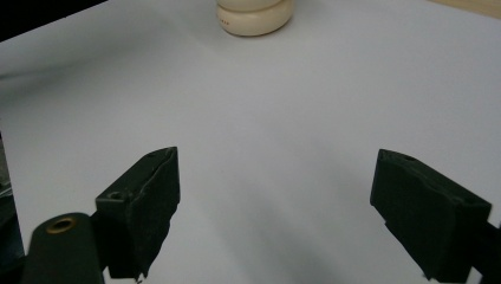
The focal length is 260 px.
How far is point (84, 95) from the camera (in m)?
0.309
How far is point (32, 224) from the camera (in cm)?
21.0
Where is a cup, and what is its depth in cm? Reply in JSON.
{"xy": [254, 14], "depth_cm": 30.1}
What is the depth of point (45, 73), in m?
0.352
